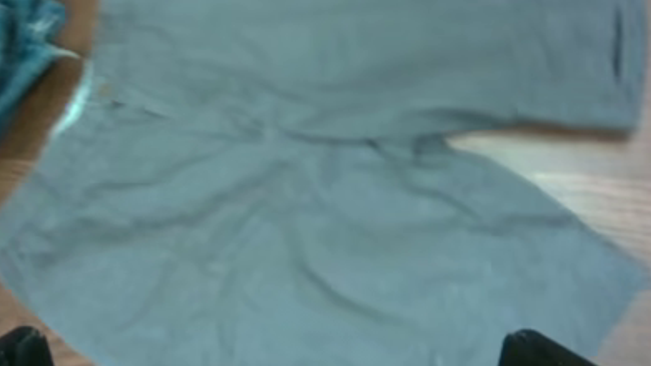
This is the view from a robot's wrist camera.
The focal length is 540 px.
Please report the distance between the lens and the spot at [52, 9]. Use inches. 22.7 inches
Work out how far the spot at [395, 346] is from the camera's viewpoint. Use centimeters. 42.2 centimeters
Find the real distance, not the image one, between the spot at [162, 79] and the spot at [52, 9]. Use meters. 0.174 meters
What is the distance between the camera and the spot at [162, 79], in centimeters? 53.4 centimeters
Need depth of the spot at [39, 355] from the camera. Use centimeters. 8.9 centimeters
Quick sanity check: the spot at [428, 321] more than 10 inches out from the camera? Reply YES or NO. YES
